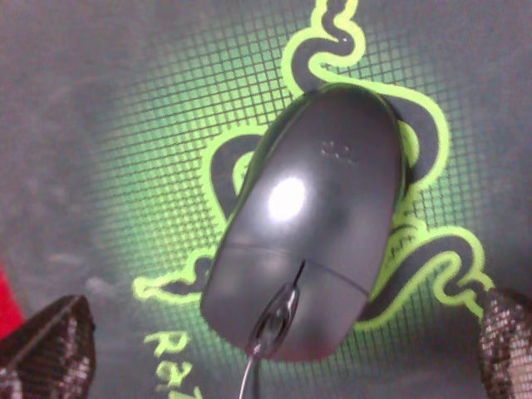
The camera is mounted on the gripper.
Robot, how far forward along the gripper's pointing direction is the mouse from your fingertips? I need it in centimetres. Answer: 5.3 centimetres.
